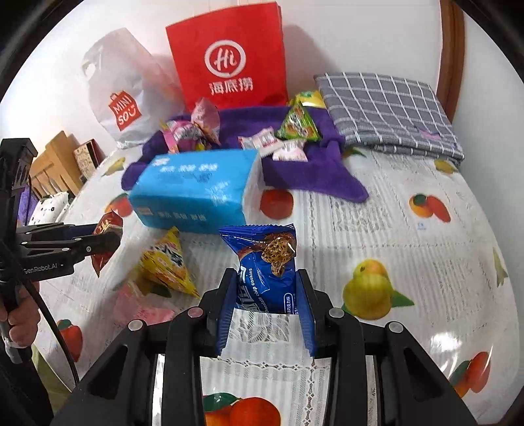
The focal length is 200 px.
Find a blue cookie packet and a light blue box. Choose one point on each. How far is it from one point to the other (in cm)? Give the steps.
Blue cookie packet: pixel (266, 249), depth: about 12.0 cm
Light blue box: pixel (204, 191), depth: about 18.7 cm
Gap in the image plane: about 7.5 cm
Depth gap = 18.7 - 12.0 = 6.7 cm
Straight-line distance = sqrt(gap in the image plane^2 + depth gap^2) = sqrt(7.5^2 + 6.7^2) = 10.1 cm
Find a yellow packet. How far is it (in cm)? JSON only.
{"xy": [162, 263], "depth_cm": 16.7}
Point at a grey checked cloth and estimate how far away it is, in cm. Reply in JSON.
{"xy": [383, 113], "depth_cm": 32.3}
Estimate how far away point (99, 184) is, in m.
0.340
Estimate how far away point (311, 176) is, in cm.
24.2
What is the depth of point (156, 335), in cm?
6.5
